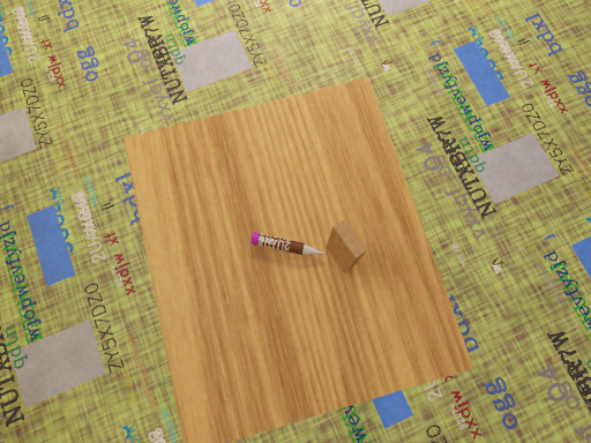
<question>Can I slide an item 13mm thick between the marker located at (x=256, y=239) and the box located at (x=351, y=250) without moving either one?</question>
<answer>no</answer>
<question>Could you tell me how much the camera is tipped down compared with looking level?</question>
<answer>approx. 75 degrees</answer>
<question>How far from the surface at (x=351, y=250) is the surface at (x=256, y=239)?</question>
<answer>approx. 136mm</answer>
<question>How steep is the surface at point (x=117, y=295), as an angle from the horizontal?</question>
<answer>approx. 0 degrees</answer>
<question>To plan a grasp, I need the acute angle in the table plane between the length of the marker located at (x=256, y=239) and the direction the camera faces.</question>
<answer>approx. 78 degrees</answer>
